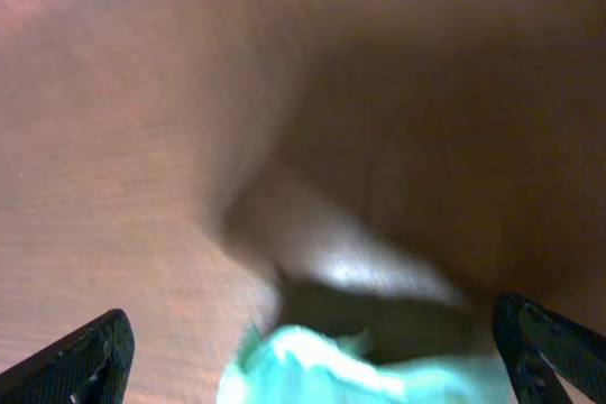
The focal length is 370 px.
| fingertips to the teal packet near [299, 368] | Left: 0.1 inches, down: 0.7 inches and forward: 0.2 inches |
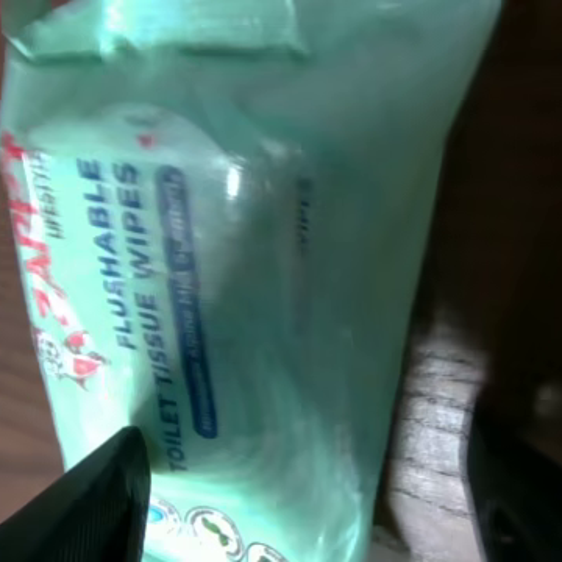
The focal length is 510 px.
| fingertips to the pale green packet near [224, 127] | Left: 0.4 inches, up: 2.4 inches and back: 0.2 inches |
